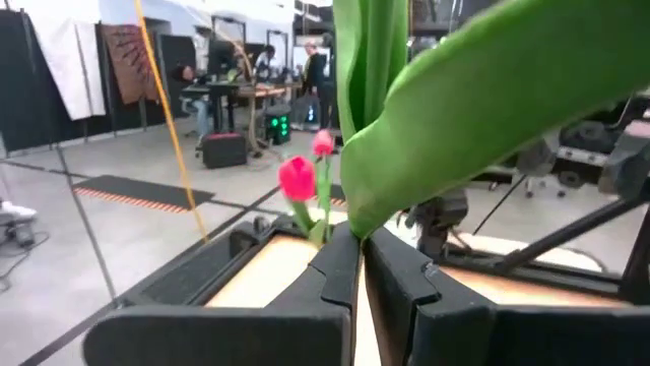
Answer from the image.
<question>depth of the spot at column 587, row 231</question>
<answer>about 0.60m</answer>
<question>Is the spot at column 122, row 261 out past 5m from the camera?</question>
<answer>no</answer>
<question>how about the spot at column 124, row 224, is it farther than 1m from the camera</question>
<answer>yes</answer>
<question>Work out how far the spot at column 54, row 87 is from the camera's viewpoint.</question>
<answer>about 4.31m</answer>
<question>How far is the spot at column 146, row 156 from where the picture was taken?</question>
<answer>about 4.49m</answer>
<question>Kindly provide the distance between the spot at column 80, row 78 and the spot at column 146, row 156.</question>
<answer>about 1.54m</answer>
